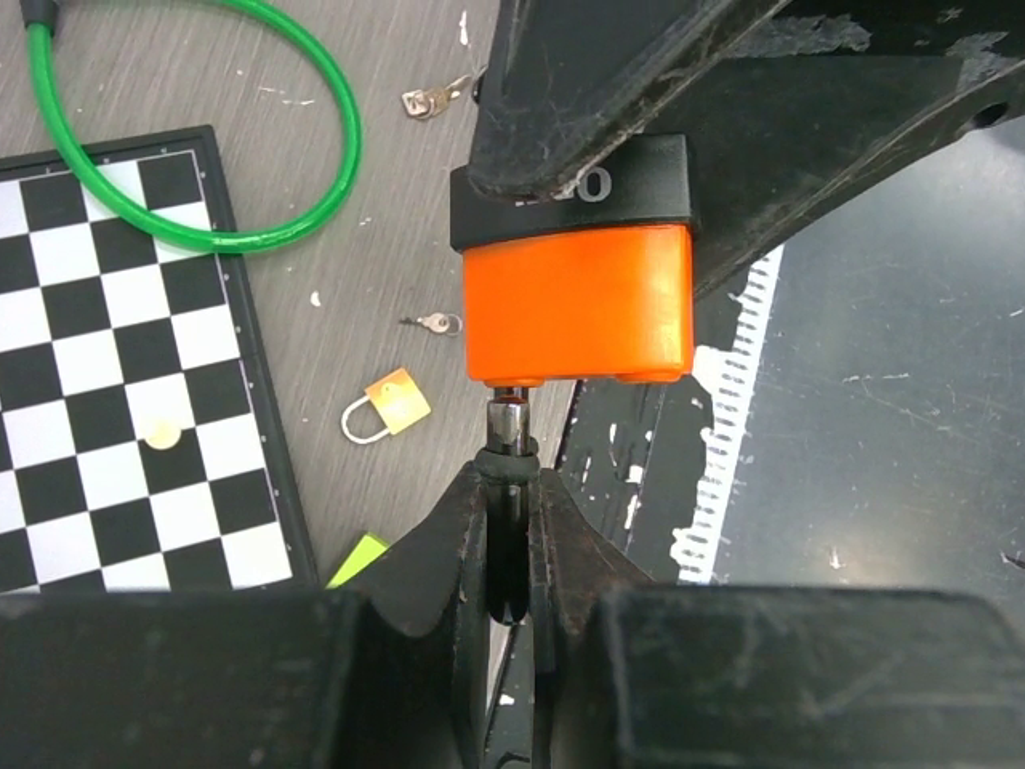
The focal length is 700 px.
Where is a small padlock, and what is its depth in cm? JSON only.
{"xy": [396, 399], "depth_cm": 46.7}
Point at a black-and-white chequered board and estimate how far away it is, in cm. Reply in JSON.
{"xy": [48, 335], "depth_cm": 42.7}
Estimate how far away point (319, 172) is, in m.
0.487
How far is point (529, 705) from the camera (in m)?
0.468
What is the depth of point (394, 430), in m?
0.466
